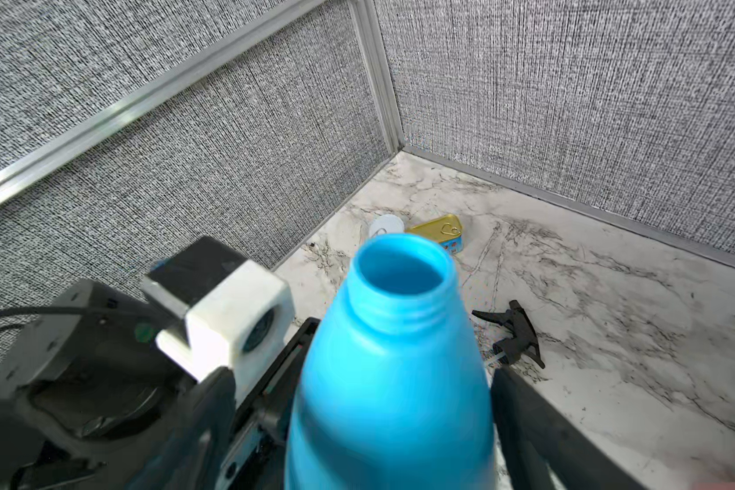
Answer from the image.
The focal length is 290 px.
gap fingertips the blue spray bottle at <391, 417> = 0.024 meters
